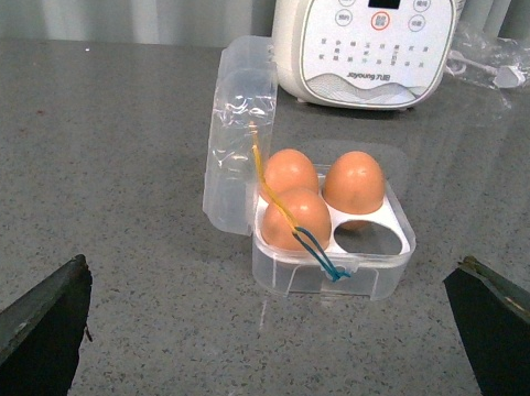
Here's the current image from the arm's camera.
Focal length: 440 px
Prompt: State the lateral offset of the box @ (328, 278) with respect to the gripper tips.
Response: right 0.052 metres

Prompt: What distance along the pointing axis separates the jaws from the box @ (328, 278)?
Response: roughly 0.125 metres

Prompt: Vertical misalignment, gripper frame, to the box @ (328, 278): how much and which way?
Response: down 0.117 metres

